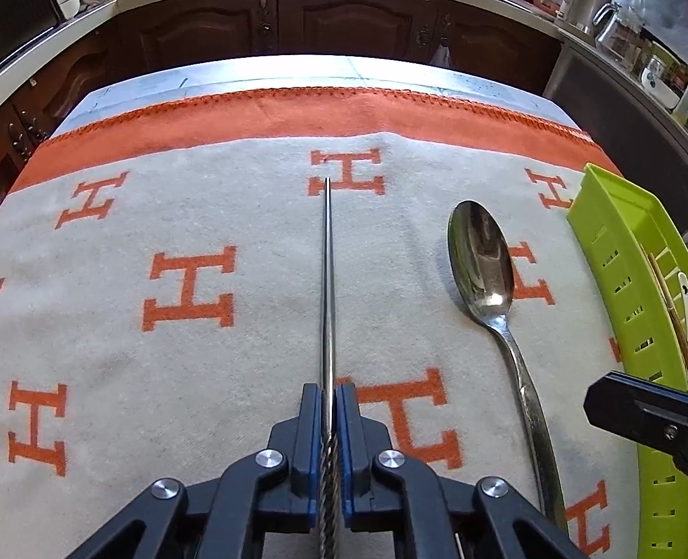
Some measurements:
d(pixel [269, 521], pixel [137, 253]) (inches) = 5.9
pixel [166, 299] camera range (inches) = 5.5
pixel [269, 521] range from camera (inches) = 2.4
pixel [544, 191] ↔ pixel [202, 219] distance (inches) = 9.7
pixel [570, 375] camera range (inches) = 5.6
